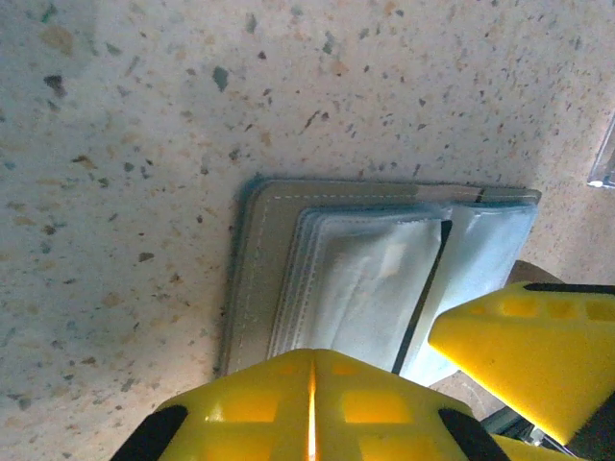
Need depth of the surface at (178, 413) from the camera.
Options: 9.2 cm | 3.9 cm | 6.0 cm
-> 6.0 cm
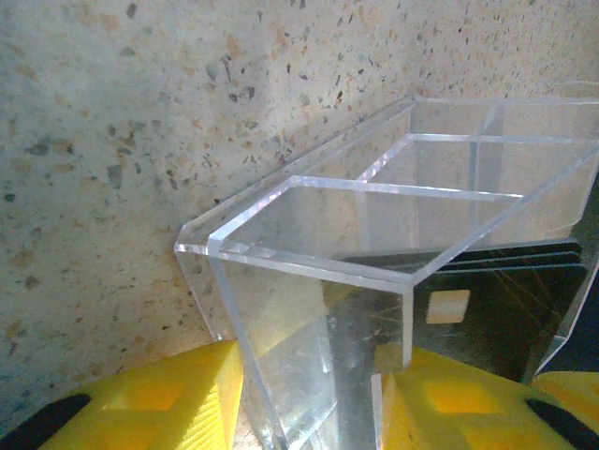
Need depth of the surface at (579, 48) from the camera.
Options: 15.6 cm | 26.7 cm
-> 26.7 cm
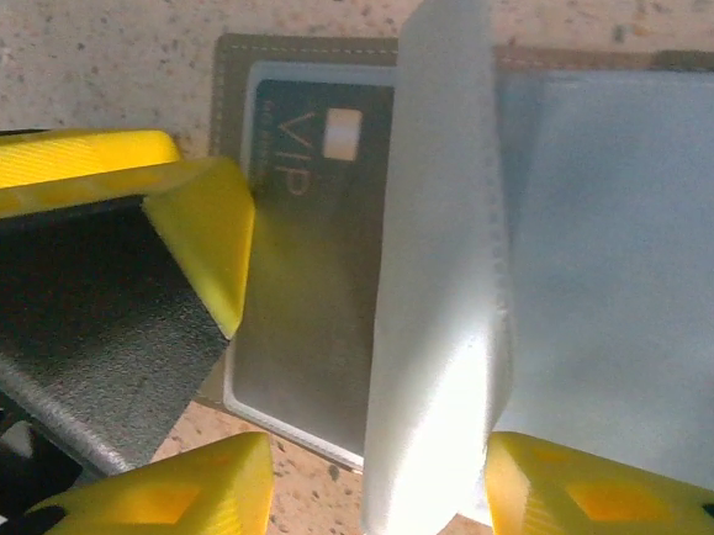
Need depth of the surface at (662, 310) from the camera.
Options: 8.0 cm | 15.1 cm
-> 8.0 cm
